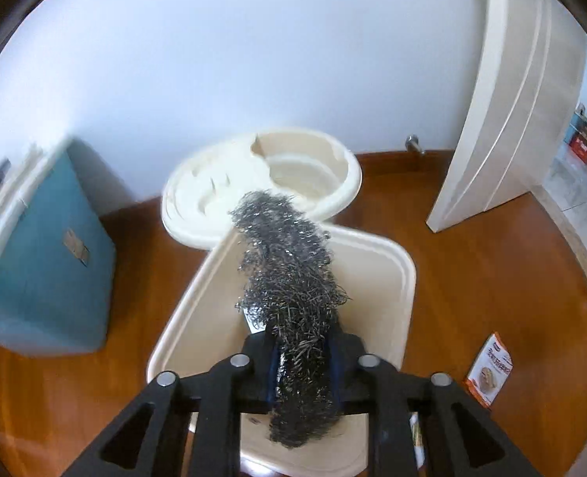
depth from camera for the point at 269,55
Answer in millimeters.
404 mm
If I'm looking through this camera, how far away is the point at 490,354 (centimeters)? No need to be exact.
33 cm
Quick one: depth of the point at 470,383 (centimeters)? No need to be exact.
30 cm
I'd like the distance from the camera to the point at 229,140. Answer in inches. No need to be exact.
21 in
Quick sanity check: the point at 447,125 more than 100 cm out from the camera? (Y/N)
N
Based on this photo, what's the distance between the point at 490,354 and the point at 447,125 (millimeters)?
682 mm
